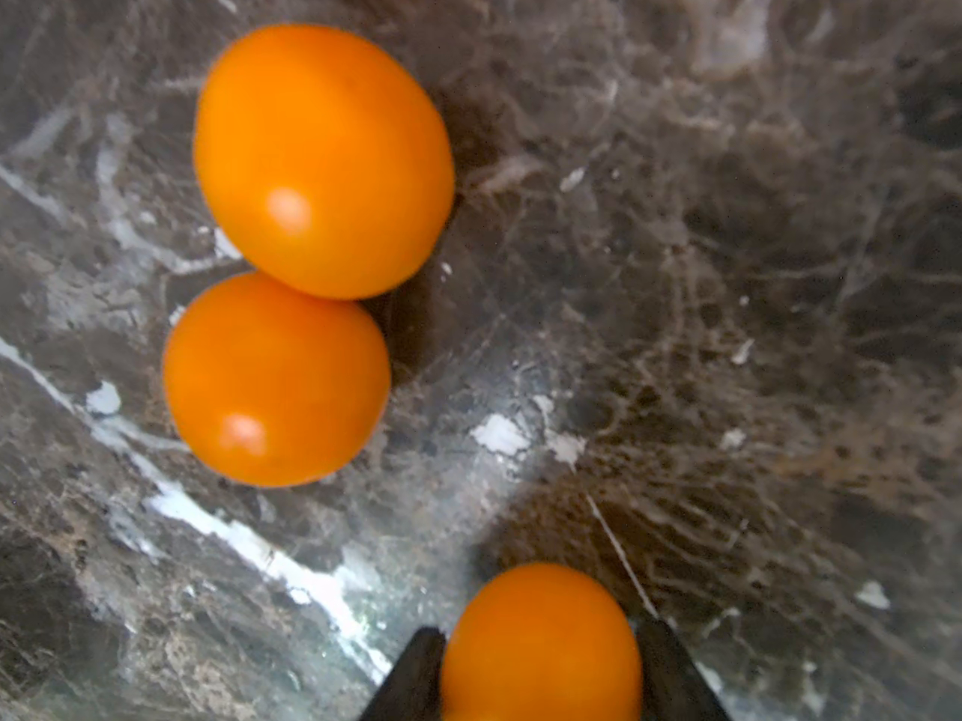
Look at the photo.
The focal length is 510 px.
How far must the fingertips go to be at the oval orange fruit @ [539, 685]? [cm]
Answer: 2.5 cm away.
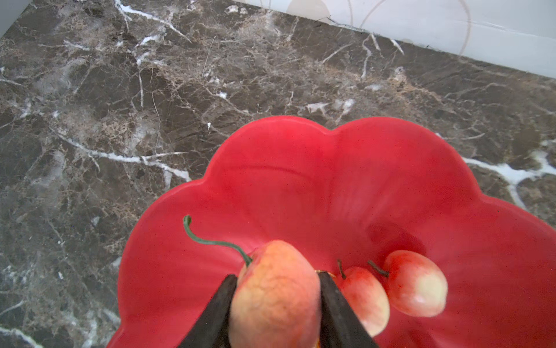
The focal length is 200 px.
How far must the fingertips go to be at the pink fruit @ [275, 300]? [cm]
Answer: 2.8 cm away.
